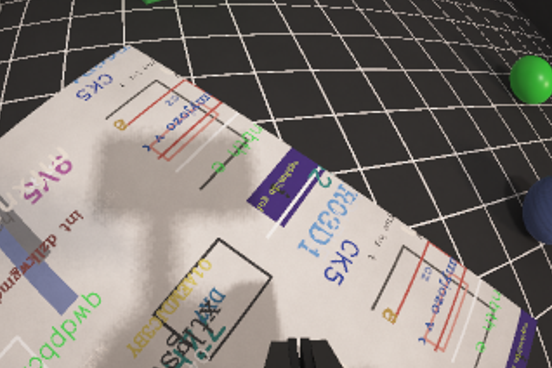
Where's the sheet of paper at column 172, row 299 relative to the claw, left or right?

left

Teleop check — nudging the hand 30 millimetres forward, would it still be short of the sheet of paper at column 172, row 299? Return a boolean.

true

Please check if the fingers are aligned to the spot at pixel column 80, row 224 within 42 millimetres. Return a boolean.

false

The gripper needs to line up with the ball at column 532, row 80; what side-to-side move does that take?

213 millimetres right

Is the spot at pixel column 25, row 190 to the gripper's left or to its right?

left

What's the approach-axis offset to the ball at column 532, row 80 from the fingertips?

roughly 179 millimetres

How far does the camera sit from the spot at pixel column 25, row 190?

roughly 156 millimetres

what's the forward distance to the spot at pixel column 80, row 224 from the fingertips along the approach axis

roughly 62 millimetres

